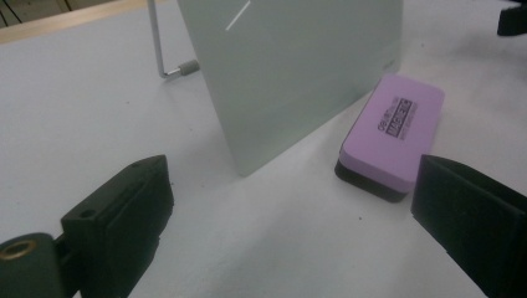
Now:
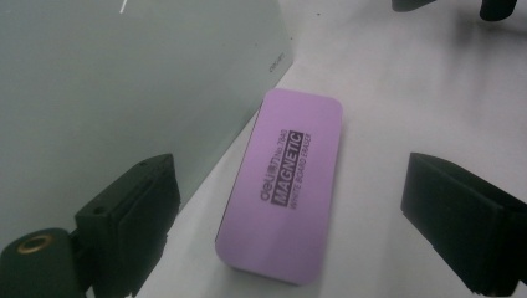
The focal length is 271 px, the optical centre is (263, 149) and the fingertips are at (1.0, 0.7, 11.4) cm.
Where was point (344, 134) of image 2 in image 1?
[440, 121]
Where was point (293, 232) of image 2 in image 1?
[401, 152]
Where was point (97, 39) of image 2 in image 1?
out of view
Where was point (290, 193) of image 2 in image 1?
[400, 131]
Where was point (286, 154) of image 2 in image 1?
[398, 110]
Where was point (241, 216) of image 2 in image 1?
[363, 134]
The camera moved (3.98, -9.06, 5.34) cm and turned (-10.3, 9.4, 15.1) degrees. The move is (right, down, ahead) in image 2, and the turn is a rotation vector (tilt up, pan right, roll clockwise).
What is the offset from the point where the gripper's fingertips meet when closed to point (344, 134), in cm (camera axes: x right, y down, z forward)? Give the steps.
Same point in image 1: (440, 121)
Lens distortion: small
With the camera's turn undone = (440, 121) rotated by (10.3, -9.4, -15.1) degrees = (371, 37)
Shift in y = 37 - 134 = -97 px
Pixels from centre = 37 - 149 = -112 px
Depth = (focal length * move down - pixels from centre * move ahead) / shift = (271 * (-9.06) - (-112) * 5.34) / (-97) = (-2455.26 - (-598.08)) / (-97) = -1857.18 / (-97) = 19.1 cm
Right of the camera = (x - centre x) * depth / focal length = (344 - 263) * 19.1 / 271 = 5.7 cm
Down from the camera = (y - centre y) * depth / focal length = (134 - 149) * 19.1 / 271 = -1.1 cm
Offset = (right, down, depth) - fingertips = (5.7, -1.1, 19.1) - (1.0, 0.7, 11.4) = (4.7, -1.8, 7.7) cm
Between the fingers? no
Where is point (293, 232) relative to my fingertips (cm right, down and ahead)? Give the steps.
Same point in image 1: (401, 152)
Lens distortion: small
With the camera's turn undone = (401, 152) rotated by (10.3, -9.4, -15.1) degrees = (342, 75)
Shift in y = 75 - 232 = -157 px
Pixels from centre = 75 - 149 = -74 px
Depth = (focal length * move down - pixels from centre * move ahead) / shift = (271 * (-9.06) - (-74) * 5.34) / (-157) = (-2455.26 - (-395.16)) / (-157) = -2060.1 / (-157) = 13.1 cm
Right of the camera = (x - centre x) * depth / focal length = (293 - 263) * 13.1 / 271 = 1.5 cm
Down from the camera = (y - centre y) * depth / focal length = (232 - 149) * 13.1 / 271 = 4.0 cm
Offset = (right, down, depth) - fingertips = (1.5, 4.0, 13.1) - (1.0, 0.7, 11.4) = (0.5, 3.3, 1.7) cm
Between the fingers? no
